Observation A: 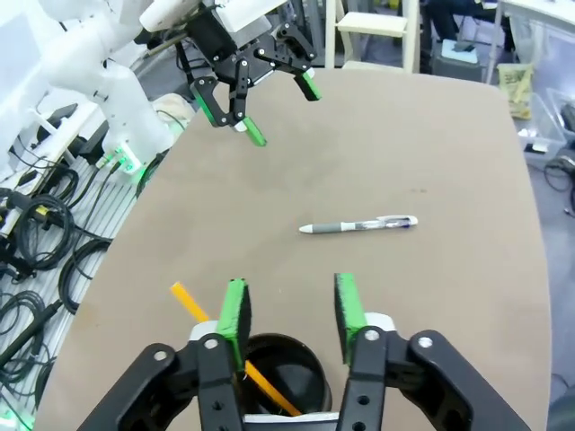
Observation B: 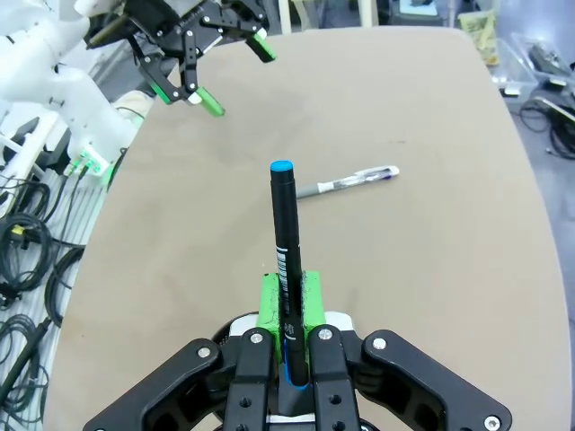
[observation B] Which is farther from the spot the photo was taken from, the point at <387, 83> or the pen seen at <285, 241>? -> The point at <387, 83>.
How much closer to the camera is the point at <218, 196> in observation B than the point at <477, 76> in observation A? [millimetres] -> 931 millimeters.
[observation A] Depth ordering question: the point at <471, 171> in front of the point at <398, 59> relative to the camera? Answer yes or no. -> Yes.
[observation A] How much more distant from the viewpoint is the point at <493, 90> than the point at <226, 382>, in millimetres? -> 414 millimeters.
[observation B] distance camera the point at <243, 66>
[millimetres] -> 535 millimeters.
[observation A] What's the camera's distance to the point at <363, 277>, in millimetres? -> 341 millimeters.
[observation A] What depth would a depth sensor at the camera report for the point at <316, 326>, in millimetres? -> 320 millimeters.
